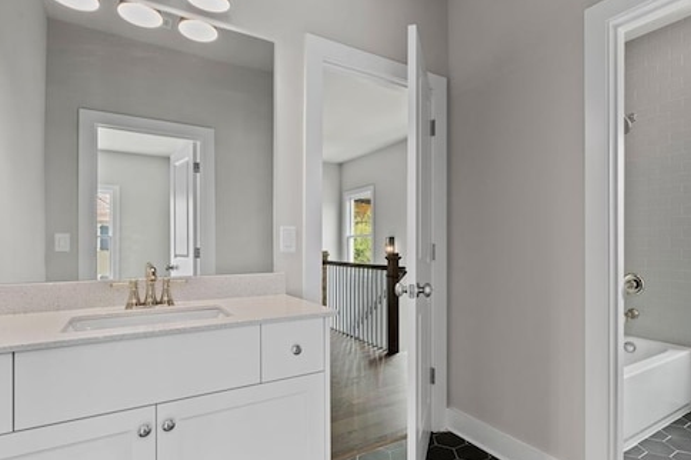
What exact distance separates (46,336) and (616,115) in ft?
6.74

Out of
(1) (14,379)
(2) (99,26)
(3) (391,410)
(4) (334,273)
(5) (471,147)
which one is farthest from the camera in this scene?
(4) (334,273)

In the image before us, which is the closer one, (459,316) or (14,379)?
(14,379)

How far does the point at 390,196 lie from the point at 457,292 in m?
3.79

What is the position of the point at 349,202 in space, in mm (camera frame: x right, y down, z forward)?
(90, -460, 7154)

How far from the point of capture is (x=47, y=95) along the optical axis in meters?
1.63

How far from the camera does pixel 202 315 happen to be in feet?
5.45

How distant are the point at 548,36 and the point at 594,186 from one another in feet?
2.49

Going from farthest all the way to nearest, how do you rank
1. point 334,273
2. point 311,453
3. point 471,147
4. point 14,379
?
point 334,273 → point 471,147 → point 311,453 → point 14,379

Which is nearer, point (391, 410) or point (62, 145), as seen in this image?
point (62, 145)

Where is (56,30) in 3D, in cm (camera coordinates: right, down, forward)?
(-103, -71, 166)

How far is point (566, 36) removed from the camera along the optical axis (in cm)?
181

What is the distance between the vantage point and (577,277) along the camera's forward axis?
1.74 meters

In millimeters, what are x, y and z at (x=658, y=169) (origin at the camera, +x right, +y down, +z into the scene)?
(2244, -434, 2817)

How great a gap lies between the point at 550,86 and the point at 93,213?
1.98 m

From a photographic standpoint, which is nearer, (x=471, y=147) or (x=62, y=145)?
(x=62, y=145)

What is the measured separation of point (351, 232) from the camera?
7.09m

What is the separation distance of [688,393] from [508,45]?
2.47 meters

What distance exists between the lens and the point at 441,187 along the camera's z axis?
8.12 feet

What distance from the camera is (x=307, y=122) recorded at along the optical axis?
2.03 metres

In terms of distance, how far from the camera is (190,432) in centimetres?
126

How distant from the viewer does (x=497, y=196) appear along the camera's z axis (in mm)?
2167

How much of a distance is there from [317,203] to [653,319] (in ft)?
8.49
